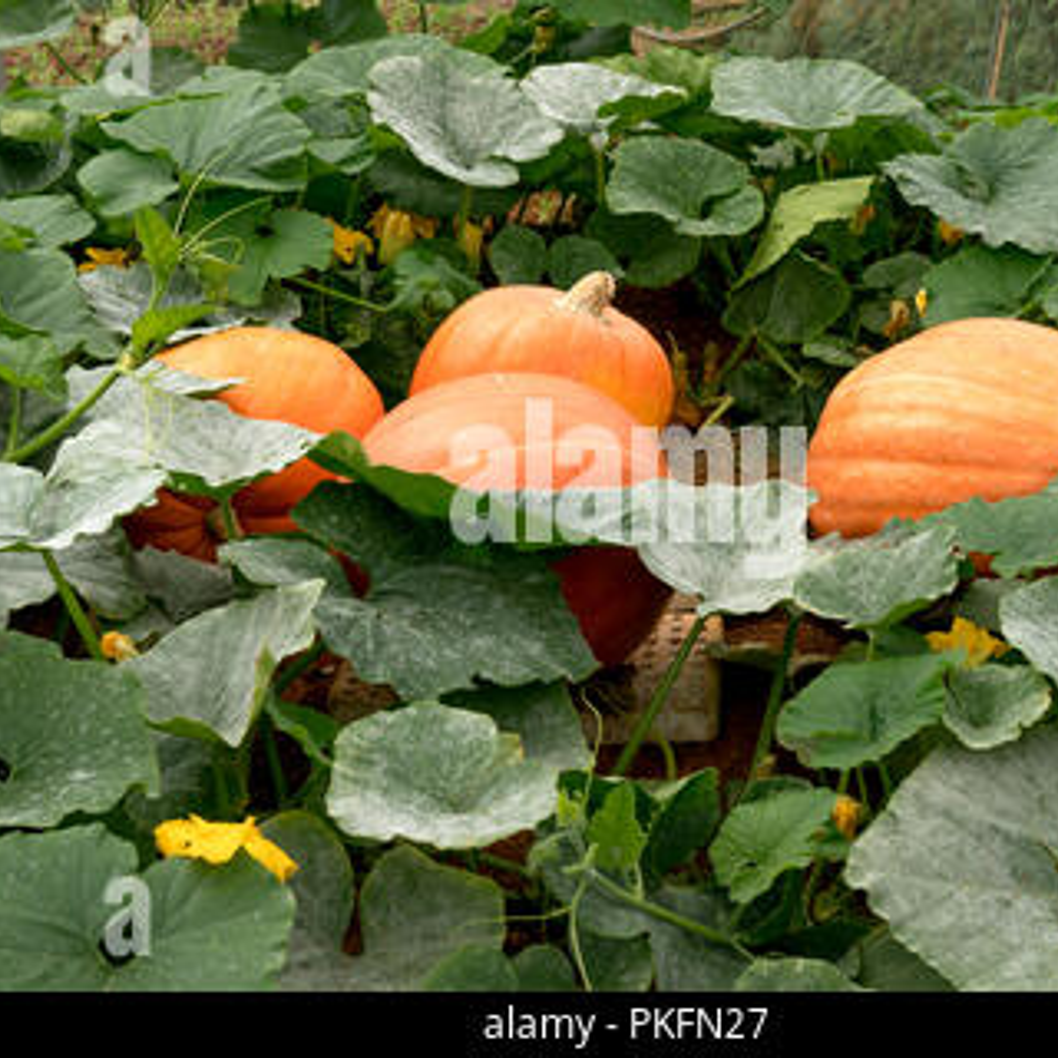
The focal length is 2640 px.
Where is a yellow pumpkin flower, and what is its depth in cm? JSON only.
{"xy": [223, 844], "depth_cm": 202.6}
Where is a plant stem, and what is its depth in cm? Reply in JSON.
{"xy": [772, 702], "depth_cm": 244.4}
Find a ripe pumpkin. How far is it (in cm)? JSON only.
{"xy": [973, 421], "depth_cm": 270.1}
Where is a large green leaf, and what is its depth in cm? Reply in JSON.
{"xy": [1039, 867], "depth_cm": 211.3}
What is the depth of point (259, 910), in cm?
199.6
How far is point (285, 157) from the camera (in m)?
3.111
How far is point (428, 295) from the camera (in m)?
3.129
